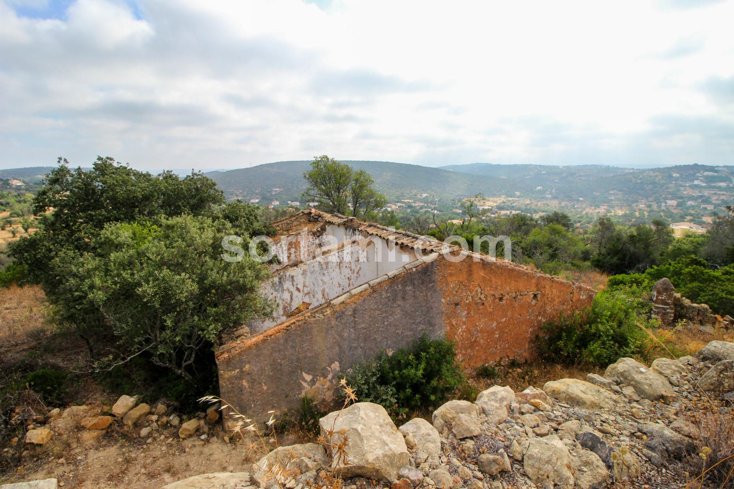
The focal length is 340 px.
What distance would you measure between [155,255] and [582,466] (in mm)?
6798

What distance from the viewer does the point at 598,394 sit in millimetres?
5383

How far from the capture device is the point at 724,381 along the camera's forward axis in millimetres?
5434

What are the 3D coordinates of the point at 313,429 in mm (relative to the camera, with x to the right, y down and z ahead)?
(-883, 3067, 5578)

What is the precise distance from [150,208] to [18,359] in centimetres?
499

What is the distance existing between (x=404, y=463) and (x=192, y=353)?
4332 millimetres

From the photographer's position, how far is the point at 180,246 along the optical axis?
596 centimetres

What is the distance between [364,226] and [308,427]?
20.5 feet

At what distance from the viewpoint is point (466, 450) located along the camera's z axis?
4.15 m

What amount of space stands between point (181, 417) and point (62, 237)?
6.45 metres

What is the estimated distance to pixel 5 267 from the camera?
54.6ft

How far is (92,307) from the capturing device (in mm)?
6445

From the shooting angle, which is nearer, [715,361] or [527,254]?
[715,361]

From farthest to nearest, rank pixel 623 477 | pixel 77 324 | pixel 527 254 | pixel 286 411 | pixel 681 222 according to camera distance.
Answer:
pixel 681 222 > pixel 527 254 > pixel 77 324 > pixel 286 411 > pixel 623 477

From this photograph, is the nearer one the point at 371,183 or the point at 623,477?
the point at 623,477

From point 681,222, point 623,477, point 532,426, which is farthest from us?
point 681,222

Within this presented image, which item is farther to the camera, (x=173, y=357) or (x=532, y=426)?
(x=173, y=357)

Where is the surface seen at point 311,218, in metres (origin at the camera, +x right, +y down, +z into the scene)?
(-2.15, -1.01, 13.02)

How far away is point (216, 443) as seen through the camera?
534cm

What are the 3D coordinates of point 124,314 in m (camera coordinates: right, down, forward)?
(-3.99, 1.15, 5.53)

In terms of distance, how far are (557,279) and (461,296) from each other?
2.79 m

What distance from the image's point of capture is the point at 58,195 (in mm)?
9484

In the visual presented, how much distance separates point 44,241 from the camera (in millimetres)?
8680
